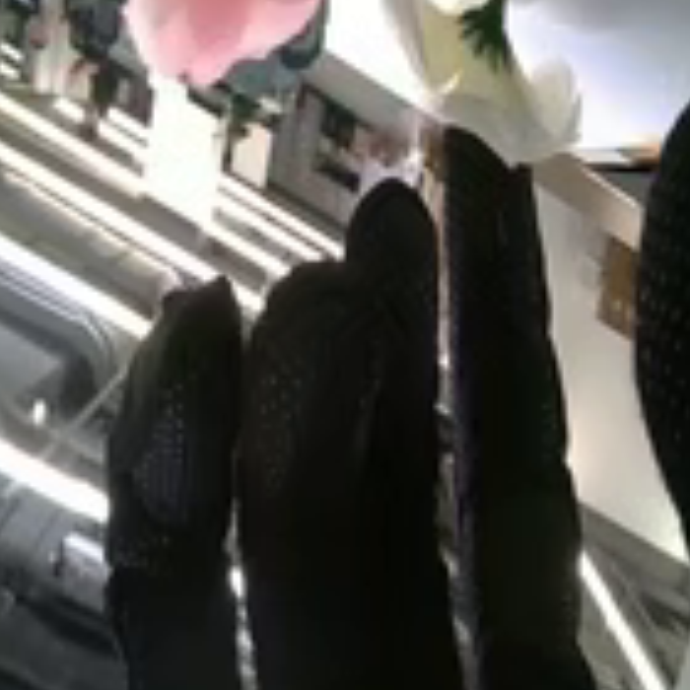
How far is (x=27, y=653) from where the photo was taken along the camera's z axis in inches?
125.69

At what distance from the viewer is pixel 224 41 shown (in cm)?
12.2

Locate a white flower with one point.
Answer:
(490, 61)

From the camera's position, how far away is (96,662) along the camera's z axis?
3.29m

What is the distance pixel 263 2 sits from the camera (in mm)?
121

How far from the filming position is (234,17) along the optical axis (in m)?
0.12
